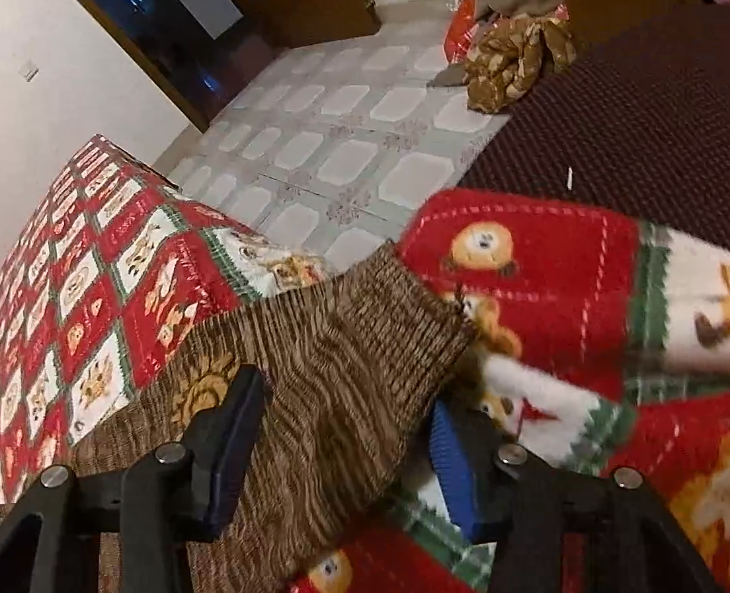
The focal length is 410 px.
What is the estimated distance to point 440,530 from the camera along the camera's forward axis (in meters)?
0.103

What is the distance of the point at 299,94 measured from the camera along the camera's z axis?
167.9 centimetres

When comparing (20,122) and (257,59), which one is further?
(257,59)

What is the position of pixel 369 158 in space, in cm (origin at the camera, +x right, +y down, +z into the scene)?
(1.8, -41.7, 118.4)

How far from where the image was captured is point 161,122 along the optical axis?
185.5 cm

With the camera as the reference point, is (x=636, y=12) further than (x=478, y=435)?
Yes

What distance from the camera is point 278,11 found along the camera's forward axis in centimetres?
191.4

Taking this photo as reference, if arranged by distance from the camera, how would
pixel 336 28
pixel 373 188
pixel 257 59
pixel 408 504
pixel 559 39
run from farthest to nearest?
pixel 257 59
pixel 336 28
pixel 373 188
pixel 559 39
pixel 408 504

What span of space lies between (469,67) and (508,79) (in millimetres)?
149

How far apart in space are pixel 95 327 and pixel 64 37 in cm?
206.1

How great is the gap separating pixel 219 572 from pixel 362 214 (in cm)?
100.9

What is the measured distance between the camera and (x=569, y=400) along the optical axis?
0.316 feet

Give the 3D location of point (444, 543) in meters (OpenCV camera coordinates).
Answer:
(0.024, 0.072, 0.101)

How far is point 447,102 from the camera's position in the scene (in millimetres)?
1147

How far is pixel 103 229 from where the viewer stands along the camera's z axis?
40.6 centimetres

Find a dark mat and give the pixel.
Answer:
(697, 119)

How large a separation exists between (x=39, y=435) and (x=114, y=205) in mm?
295

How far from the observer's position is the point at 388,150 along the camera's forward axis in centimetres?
116.1
